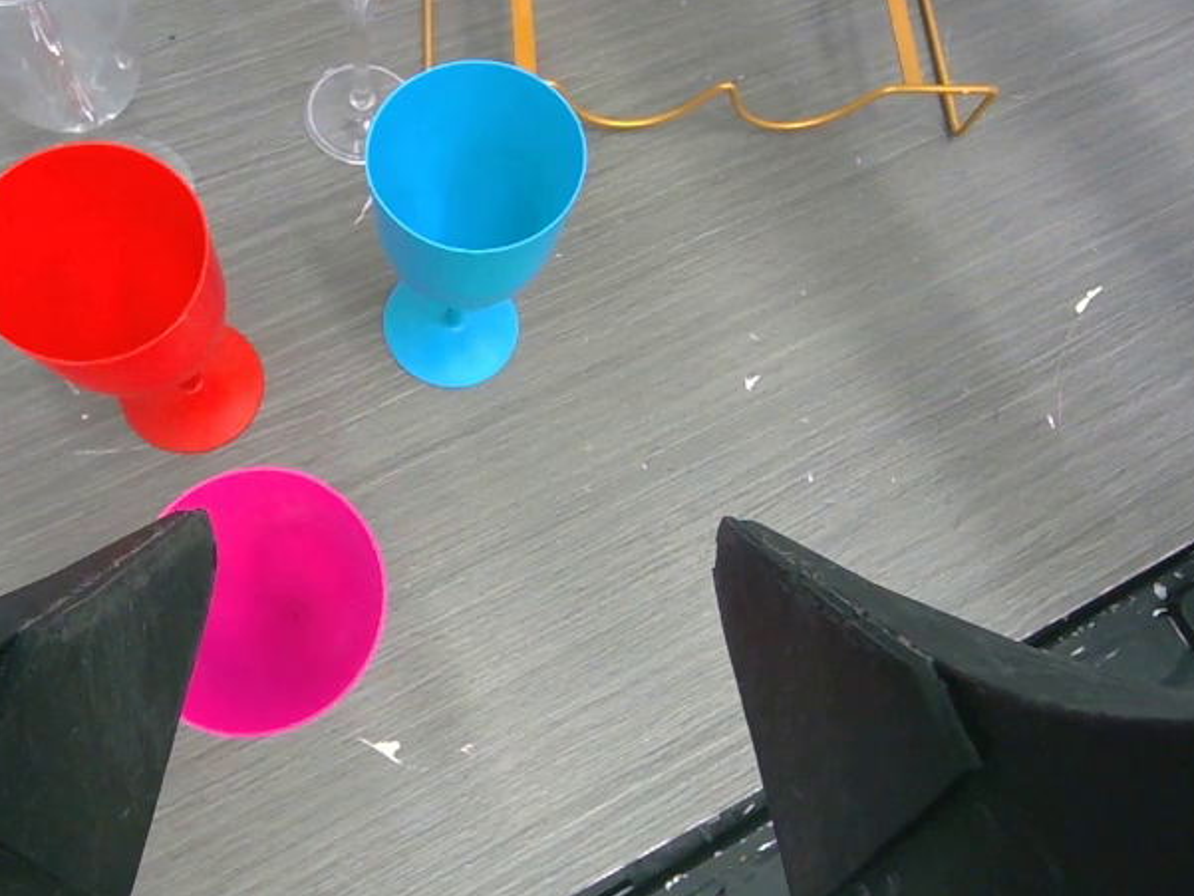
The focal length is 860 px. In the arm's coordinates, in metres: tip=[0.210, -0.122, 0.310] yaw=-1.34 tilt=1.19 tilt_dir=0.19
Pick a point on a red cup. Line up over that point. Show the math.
Red cup: at (94, 279)
Going straight down, the gripper lands at: (408, 643)
Gap right in the image ≈ -0.138 m
Gap up in the image ≈ 0.141 m
Image right, in the arm's axes = (cos(yaw), sin(yaw)) = (cos(-1.34), sin(-1.34)) = (0.229, -0.973)
Image up, in the arm's axes = (-sin(yaw), cos(yaw)) = (0.973, 0.229)
Move = gap right × image right + gap up × image up = -0.138 × (0.229, -0.973) + 0.141 × (0.973, 0.229) = (0.106, 0.167) m
Goal = tip + move = (0.210, -0.122) + (0.106, 0.167) = (0.316, 0.045) m
Distance to move = √(0.106² + 0.167²) = 0.198 m
Already lined up (within 0.02 m)? 0.198 ≥ 0.02, so no
